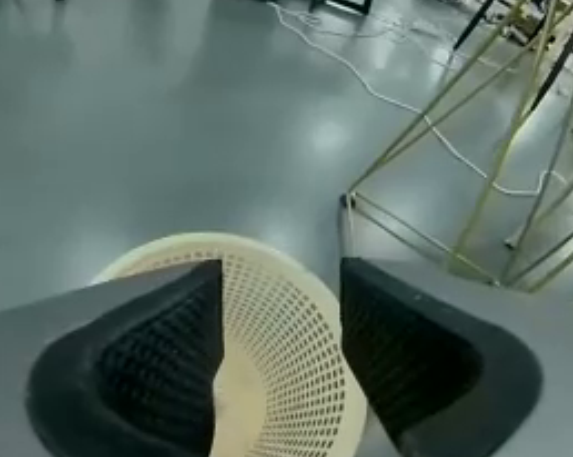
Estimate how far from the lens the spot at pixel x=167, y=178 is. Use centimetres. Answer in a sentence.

From where the picture was taken, the spot at pixel x=167, y=178 is about 77.2cm away.

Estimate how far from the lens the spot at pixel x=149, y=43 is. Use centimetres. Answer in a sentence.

From where the picture was taken, the spot at pixel x=149, y=43 is about 105.9cm away.

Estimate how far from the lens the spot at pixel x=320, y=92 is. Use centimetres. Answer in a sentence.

From where the picture was taken, the spot at pixel x=320, y=92 is about 117.8cm away.

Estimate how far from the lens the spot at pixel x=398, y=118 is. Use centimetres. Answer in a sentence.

From where the picture was taken, the spot at pixel x=398, y=118 is about 122.0cm away.

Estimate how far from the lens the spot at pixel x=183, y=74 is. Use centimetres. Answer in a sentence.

From where the picture was taken, the spot at pixel x=183, y=74 is about 100.8cm away.

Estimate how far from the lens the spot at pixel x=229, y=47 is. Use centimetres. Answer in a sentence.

From where the picture was taken, the spot at pixel x=229, y=47 is about 119.6cm away.

